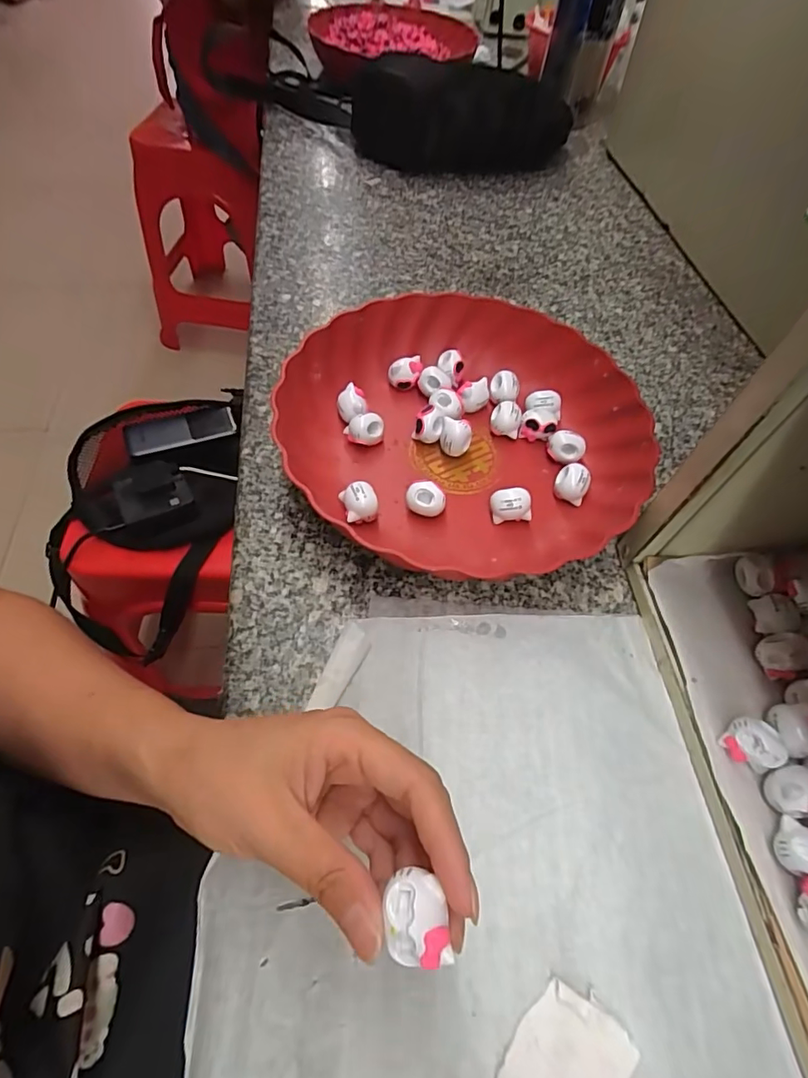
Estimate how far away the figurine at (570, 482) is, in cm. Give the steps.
Endpoints: (582, 463), (563, 501)
Real span ~ 2.9 cm
Span in pixels = sqrt((582 - 563)**2 + (501 - 463)**2) = 42 px
Focal length ~ 520 px
Distance from the camera = focal length * real span / span in pixels = 520 * 2.9 / 42 = 35.9 cm
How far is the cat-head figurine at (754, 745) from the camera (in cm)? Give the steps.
Endpoints: (731, 722), (785, 765)
Real span ~ 3.4 cm
Span in pixels = sqrt((785 - 731)**2 + (765 - 722)**2) = 69 px
Distance from the camera = focal length * real span / span in pixels = 520 * 3.4 / 69 = 25.6 cm
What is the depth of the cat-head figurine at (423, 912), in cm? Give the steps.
Endpoints: (410, 867), (424, 969)
Real span ~ 3.2 cm
Span in pixels = sqrt((424 - 410)**2 + (969 - 867)**2) = 103 px
Distance from the camera = focal length * real span / span in pixels = 520 * 3.2 / 103 = 16.2 cm
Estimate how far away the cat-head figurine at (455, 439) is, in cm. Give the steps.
Endpoints: (455, 419), (455, 458)
Real span ~ 2.8 cm
Span in pixels = 458 - 419 = 39 px
Distance from the camera = focal length * real span / span in pixels = 520 * 2.8 / 39 = 37.3 cm
